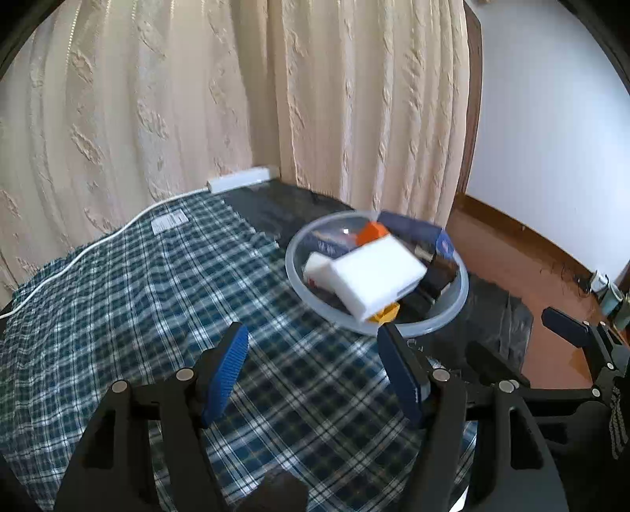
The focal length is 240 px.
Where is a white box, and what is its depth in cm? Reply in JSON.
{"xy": [374, 280], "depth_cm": 21.0}
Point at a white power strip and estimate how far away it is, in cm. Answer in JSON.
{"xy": [244, 179], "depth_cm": 55.9}
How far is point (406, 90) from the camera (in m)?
0.67
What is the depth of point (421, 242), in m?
0.26
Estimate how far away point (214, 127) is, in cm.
46.6
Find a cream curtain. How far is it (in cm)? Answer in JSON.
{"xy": [197, 99], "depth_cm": 39.4}
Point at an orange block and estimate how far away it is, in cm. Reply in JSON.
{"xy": [372, 231], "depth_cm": 26.7}
